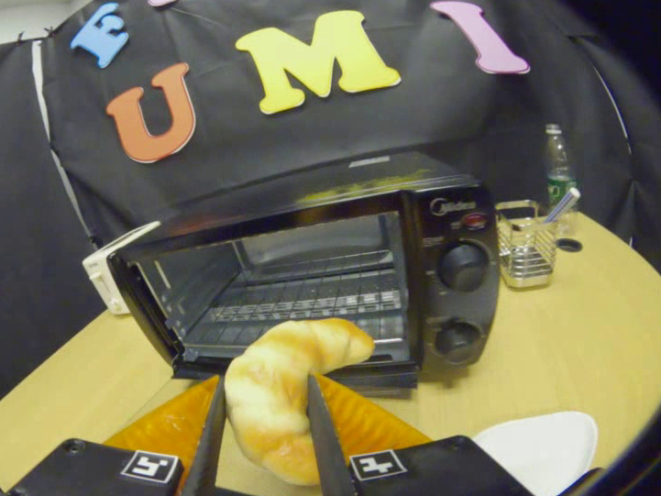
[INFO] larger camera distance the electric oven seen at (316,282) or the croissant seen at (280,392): the electric oven
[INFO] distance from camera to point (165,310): 11 in
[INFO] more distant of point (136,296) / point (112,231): point (112,231)
